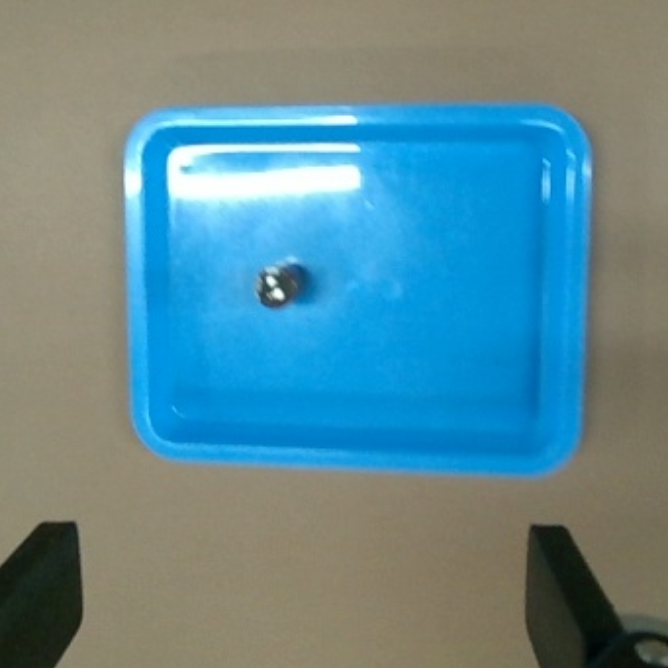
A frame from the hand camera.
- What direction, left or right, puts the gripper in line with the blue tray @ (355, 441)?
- right
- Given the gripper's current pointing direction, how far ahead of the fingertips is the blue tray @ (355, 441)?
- about 40.3 centimetres
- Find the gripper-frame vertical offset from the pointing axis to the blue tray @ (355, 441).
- 9.5 centimetres down
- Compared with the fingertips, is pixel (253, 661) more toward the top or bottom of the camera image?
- bottom
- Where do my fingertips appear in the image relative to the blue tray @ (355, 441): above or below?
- below
